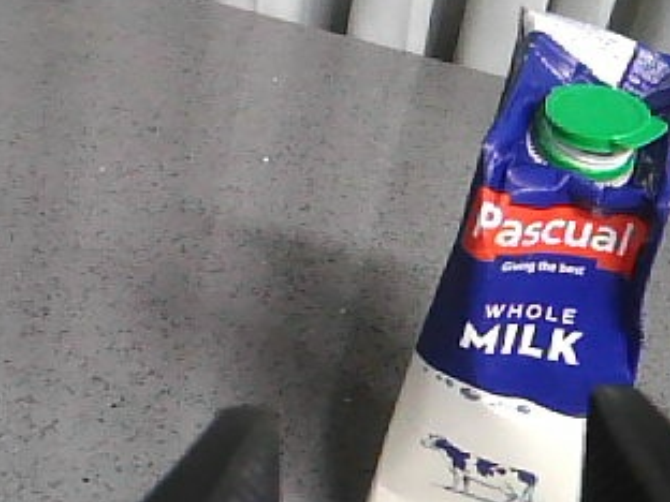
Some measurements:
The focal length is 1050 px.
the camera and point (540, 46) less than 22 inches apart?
Yes.
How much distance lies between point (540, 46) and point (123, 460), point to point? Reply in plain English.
Close to 9.0 inches.
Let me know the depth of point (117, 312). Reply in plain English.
Looks like 19.1 inches.
